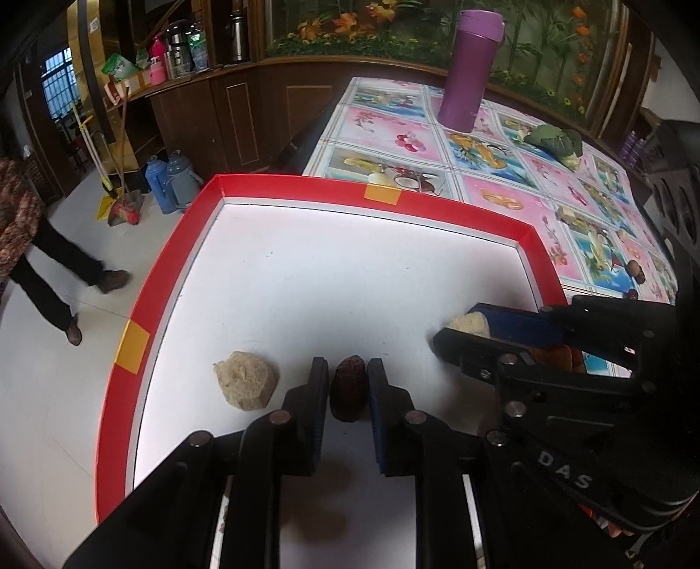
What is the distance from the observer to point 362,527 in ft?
0.30

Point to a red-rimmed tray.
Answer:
(332, 186)

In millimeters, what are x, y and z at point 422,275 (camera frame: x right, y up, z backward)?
(49, 13, -172)

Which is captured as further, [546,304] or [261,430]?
[546,304]

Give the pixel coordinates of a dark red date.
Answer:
[347,391]

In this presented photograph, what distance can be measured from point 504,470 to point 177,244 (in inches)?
7.46

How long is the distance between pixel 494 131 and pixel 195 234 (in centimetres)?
50.9

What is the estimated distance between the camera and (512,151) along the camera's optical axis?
0.34m

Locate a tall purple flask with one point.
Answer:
(474, 65)

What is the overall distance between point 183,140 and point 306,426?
1623 millimetres

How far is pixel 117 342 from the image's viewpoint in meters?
0.89

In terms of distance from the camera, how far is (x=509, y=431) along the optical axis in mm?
65

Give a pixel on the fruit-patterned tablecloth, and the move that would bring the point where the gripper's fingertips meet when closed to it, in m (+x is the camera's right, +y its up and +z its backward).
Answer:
[393,127], offset (0.065, 0.270, -0.189)

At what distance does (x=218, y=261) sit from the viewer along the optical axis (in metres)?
0.16

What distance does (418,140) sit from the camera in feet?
1.00

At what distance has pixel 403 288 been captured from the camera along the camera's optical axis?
16.5cm

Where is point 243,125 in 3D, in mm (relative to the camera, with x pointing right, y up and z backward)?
(-537, 884, -1117)

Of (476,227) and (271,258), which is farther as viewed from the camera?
(476,227)

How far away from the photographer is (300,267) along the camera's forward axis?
166 millimetres

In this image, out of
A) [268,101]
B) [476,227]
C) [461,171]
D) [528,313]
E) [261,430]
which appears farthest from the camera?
[268,101]

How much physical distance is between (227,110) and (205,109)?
0.12 meters
